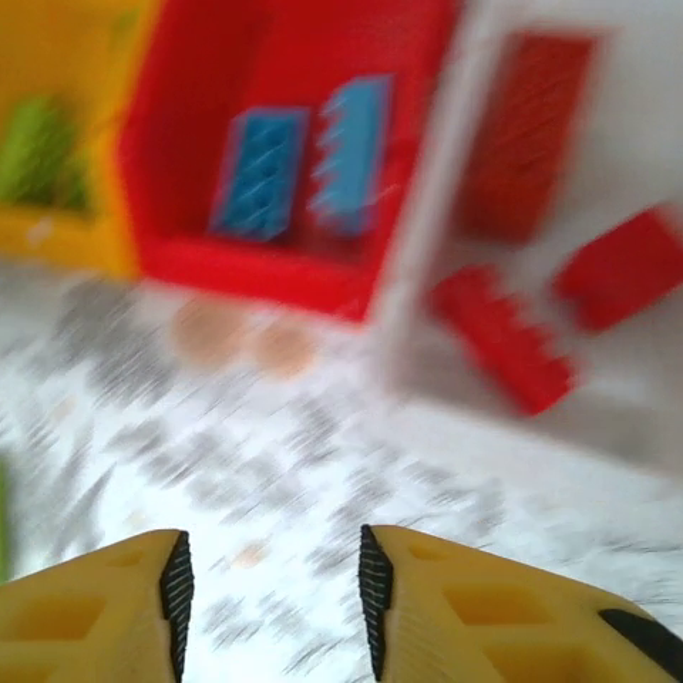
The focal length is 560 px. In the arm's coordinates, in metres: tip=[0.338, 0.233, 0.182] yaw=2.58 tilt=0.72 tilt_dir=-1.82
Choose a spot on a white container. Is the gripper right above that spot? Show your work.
White container: at (645, 401)
Where the gripper would land: (368, 505)
Gap right in the picture: about 0.116 m
Gap up in the picture: about 0.040 m
Picture right, in the arm's axes = (cos(yaw), sin(yaw)) = (cos(2.58), sin(2.58)) = (-0.846, 0.533)
Picture up, in the arm's axes = (-sin(yaw), cos(yaw)) = (-0.533, -0.846)
Move = gap right * picture right + gap up * picture up = 0.116 * (-0.846, 0.533) + 0.040 * (-0.533, -0.846) = (-0.119, 0.028) m
Goal = tip + move = (0.338, 0.233) + (-0.119, 0.028) = (0.219, 0.261) m
Distance to move = sqrt((-0.119)^2 + 0.028^2) = 0.122 m
Lined up (within 0.02 m)? 0.122 >= 0.02, so no
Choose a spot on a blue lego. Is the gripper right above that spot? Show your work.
Blue lego: at (262, 162)
Where the gripper would land: (368, 505)
Gap right in the picture: about -0.039 m
Gap up in the picture: about 0.161 m
Picture right, in the arm's axes = (cos(yaw), sin(yaw)) = (cos(2.58), sin(2.58)) = (-0.846, 0.533)
Picture up, in the arm's axes = (-sin(yaw), cos(yaw)) = (-0.533, -0.846)
Move = gap right * picture right + gap up * picture up = -0.039 * (-0.846, 0.533) + 0.161 * (-0.533, -0.846) = (-0.053, -0.157) m
Goal = tip + move = (0.338, 0.233) + (-0.053, -0.157) = (0.285, 0.076) m
Distance to move = sqrt((-0.053)^2 + (-0.157)^2) = 0.166 m
Lined up (within 0.02 m)? 0.166 >= 0.02, so no
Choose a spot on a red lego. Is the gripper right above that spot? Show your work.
Red lego: at (507, 347)
Where the gripper would land: (368, 505)
Gap right in the picture: about 0.060 m
Gap up in the picture: about 0.060 m
Picture right, in the arm's axes = (cos(yaw), sin(yaw)) = (cos(2.58), sin(2.58)) = (-0.846, 0.533)
Picture up, in the arm's axes = (-sin(yaw), cos(yaw)) = (-0.533, -0.846)
Move = gap right * picture right + gap up * picture up = 0.060 * (-0.846, 0.533) + 0.060 * (-0.533, -0.846) = (-0.083, -0.019) m
Goal = tip + move = (0.338, 0.233) + (-0.083, -0.019) = (0.255, 0.214) m
Distance to move = sqrt((-0.083)^2 + (-0.019)^2) = 0.085 m
Lined up (within 0.02 m)? 0.085 >= 0.02, so no
